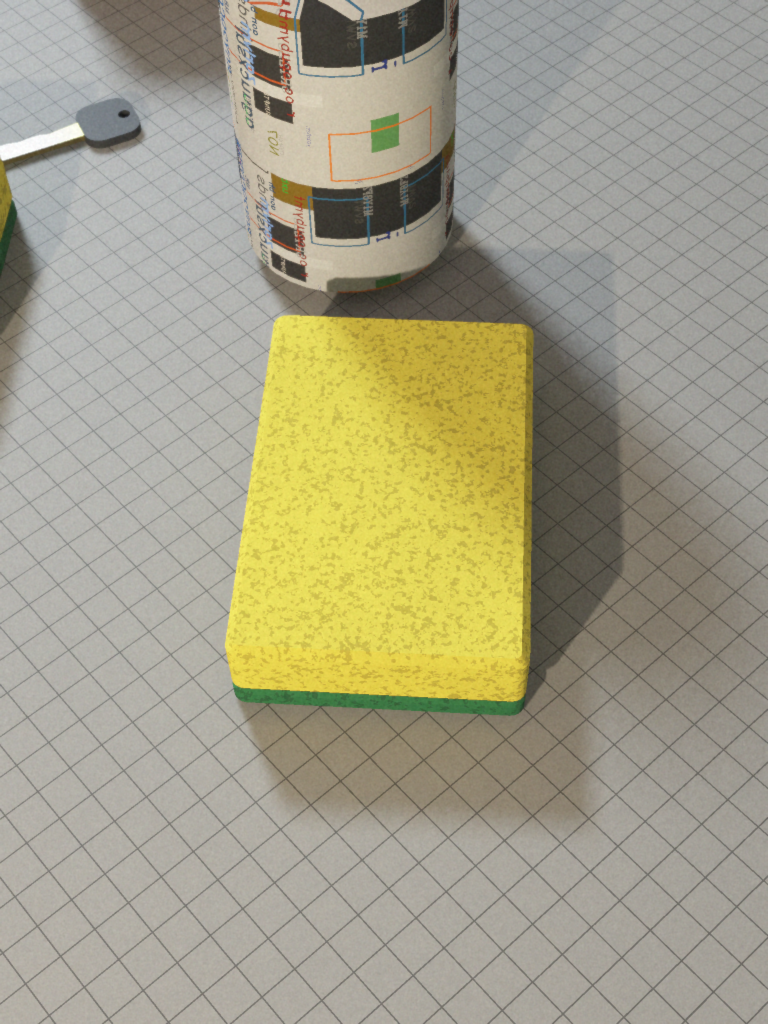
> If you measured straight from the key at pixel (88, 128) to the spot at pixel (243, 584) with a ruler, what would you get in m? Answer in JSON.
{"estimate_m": 0.203}
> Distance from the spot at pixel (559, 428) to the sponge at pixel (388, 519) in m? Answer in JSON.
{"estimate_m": 0.071}
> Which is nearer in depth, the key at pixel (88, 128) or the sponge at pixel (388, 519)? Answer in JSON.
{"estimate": "sponge"}
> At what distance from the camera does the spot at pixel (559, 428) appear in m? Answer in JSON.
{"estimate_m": 0.404}
